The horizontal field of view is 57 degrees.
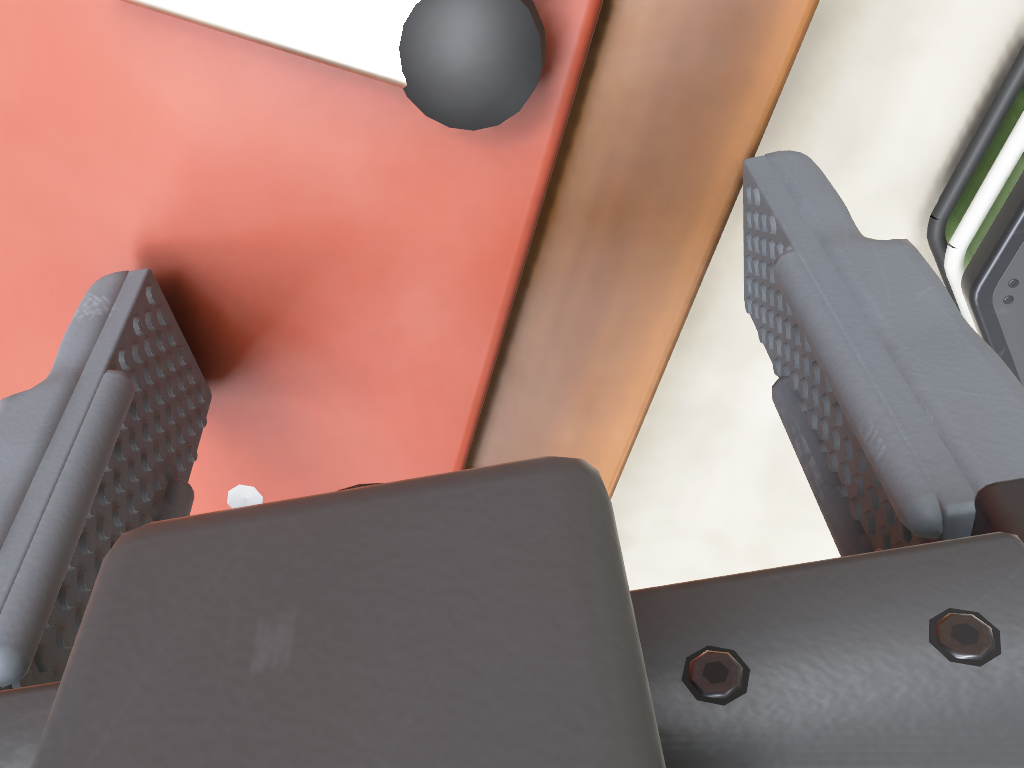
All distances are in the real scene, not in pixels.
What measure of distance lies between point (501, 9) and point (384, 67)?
0.018 meters

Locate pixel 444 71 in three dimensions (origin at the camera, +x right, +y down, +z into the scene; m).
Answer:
(-0.009, -0.040, 0.121)

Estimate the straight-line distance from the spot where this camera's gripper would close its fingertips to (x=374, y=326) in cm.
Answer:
1.6

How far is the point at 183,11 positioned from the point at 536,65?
0.047 metres

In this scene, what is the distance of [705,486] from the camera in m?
1.249

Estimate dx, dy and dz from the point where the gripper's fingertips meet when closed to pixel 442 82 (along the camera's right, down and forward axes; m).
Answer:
(0.000, -0.022, -0.036)

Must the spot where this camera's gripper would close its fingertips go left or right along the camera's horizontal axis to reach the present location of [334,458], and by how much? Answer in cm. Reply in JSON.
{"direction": "left", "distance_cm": 2.4}

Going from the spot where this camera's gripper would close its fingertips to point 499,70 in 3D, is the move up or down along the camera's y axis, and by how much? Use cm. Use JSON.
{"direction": "up", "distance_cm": 2.3}

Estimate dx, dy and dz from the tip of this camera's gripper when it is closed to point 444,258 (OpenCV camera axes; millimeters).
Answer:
(-2, -3, -7)

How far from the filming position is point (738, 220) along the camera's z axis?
1.052 m

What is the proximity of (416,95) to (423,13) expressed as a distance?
11 mm

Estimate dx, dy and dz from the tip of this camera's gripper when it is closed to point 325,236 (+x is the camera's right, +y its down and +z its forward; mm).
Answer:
(-21, -7, -6)

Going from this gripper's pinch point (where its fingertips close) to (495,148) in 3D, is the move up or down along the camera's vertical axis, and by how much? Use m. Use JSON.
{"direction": "up", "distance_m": 0.018}

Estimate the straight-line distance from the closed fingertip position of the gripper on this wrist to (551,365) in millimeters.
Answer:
26

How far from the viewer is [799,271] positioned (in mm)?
121

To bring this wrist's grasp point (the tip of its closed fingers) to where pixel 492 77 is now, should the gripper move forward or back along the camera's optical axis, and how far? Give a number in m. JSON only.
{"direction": "back", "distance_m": 0.037}

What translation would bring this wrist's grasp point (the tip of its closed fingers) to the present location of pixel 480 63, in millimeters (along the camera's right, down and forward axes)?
(5, -24, -38)

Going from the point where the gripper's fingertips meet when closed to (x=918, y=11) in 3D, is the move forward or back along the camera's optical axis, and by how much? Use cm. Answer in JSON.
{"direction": "forward", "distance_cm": 75.9}

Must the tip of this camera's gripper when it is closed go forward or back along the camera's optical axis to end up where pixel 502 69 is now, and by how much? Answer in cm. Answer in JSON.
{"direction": "back", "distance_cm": 3.8}

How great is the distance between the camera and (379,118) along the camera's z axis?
0.140 metres
